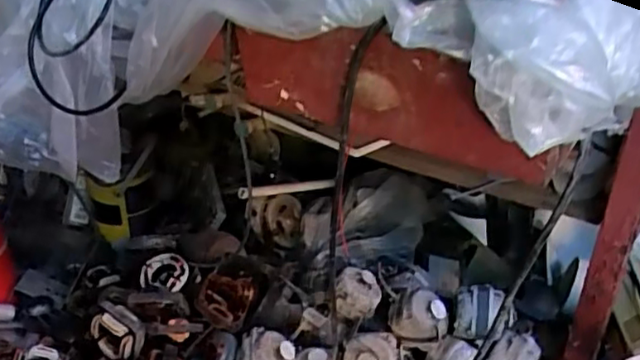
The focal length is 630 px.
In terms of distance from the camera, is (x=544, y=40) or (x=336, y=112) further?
(x=336, y=112)

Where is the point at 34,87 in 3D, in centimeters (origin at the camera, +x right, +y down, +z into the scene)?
(-32.0, -10.4, 69.7)

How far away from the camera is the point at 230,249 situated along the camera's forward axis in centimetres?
124.5

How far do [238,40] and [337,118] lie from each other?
0.129 metres

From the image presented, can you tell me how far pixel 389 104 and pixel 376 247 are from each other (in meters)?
0.659

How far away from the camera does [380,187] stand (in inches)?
51.18

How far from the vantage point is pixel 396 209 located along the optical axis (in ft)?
3.978

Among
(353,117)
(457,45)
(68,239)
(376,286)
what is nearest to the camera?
(457,45)

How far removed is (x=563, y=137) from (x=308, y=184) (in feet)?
3.025

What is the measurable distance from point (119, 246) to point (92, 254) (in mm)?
87

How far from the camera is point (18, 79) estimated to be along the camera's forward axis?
701 mm

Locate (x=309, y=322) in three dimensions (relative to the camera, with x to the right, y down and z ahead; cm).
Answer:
(-1.7, 22.9, 100.9)

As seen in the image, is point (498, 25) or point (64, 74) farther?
point (64, 74)

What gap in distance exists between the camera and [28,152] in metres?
0.719

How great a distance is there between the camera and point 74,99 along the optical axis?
71.4cm

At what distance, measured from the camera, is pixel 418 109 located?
21.90 inches

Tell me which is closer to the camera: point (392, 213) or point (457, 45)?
point (457, 45)

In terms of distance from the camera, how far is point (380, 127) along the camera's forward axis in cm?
60.5

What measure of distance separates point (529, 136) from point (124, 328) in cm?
69.0

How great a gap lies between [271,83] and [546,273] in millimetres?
681

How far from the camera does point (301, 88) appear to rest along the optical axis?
65.1 cm

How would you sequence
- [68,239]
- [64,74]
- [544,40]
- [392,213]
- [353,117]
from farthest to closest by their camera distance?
[68,239]
[392,213]
[64,74]
[353,117]
[544,40]

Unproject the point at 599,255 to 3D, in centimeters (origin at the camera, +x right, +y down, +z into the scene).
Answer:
(36.9, 10.0, 85.2)
